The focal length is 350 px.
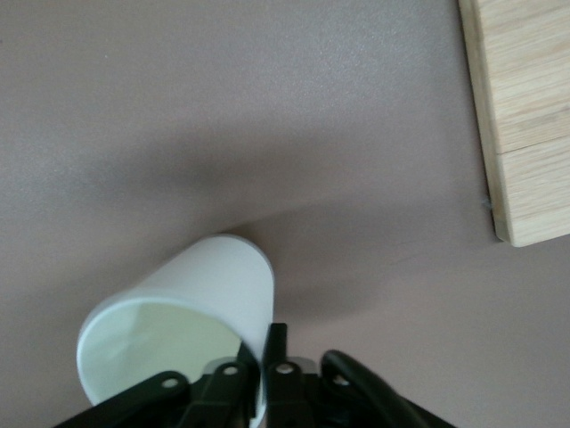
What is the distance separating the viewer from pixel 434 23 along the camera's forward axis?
0.172 meters

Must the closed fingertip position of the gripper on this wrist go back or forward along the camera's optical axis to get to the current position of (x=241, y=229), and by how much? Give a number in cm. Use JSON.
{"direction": "forward", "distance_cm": 3.7}

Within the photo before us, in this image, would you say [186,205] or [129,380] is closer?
[129,380]

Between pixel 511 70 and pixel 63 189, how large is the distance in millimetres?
243

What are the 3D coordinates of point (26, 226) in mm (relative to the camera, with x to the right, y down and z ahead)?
(-152, 6, 199)

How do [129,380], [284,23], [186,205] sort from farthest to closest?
[186,205] → [284,23] → [129,380]

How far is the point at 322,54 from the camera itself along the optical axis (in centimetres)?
17.6

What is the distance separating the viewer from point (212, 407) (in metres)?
0.091

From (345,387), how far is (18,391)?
24.2 cm

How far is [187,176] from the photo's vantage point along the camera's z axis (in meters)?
0.192

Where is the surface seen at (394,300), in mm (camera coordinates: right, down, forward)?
(67, 53, 214)

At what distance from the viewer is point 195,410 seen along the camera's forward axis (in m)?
0.090

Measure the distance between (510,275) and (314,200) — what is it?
0.131m

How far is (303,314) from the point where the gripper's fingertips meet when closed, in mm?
56

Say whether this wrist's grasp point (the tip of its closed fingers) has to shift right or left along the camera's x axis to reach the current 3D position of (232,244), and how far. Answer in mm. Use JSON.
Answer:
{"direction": "left", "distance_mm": 19}

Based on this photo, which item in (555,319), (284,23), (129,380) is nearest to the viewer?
(129,380)

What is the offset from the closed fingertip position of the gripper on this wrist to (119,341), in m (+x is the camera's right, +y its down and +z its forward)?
(-0.062, -0.004, -0.014)

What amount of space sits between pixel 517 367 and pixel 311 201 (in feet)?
0.594

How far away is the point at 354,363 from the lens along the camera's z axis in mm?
120

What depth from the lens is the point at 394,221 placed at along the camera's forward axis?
0.656 feet

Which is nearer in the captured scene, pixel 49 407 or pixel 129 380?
pixel 129 380

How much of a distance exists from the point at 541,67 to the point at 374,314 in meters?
0.158

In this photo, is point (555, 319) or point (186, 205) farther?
point (555, 319)

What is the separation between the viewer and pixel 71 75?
0.177 metres

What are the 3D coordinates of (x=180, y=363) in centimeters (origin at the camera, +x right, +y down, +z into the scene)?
(-5.4, 7.4, 17.2)

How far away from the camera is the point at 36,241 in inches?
7.93

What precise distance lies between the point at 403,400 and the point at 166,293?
8.4 centimetres
